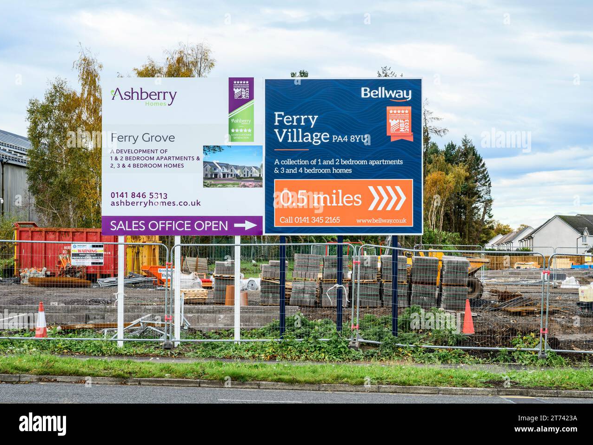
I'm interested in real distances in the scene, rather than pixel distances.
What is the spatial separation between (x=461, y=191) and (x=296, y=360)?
7290cm

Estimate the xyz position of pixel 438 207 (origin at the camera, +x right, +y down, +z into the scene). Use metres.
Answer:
(15.86, -1.69, 60.58)

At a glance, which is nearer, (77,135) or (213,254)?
(213,254)

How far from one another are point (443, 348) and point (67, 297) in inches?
425

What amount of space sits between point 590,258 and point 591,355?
28497mm

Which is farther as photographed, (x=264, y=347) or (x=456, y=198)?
(x=456, y=198)

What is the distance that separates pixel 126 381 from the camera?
347 inches

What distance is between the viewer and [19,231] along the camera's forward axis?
29.5 metres

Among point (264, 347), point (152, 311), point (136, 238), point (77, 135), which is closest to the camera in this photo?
point (264, 347)

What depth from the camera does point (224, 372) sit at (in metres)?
8.96

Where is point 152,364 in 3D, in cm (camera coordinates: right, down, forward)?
(-249, 246, 941)

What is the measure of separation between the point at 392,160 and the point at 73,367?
7115mm

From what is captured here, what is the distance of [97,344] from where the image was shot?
11.0 metres

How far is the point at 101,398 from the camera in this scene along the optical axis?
25.1 feet

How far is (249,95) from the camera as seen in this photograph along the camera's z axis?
36.8ft

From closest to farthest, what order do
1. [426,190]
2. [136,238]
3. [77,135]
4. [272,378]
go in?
[272,378], [136,238], [77,135], [426,190]

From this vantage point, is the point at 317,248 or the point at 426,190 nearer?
the point at 317,248

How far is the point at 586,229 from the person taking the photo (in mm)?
77624

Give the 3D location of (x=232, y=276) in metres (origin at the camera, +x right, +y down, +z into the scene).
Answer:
(-1.65, 1.40, 14.09)

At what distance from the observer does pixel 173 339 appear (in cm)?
1112

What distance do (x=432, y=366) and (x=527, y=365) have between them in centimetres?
180

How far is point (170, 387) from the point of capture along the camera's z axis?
8.65 m

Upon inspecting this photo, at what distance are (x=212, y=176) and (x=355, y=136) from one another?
3.08 m
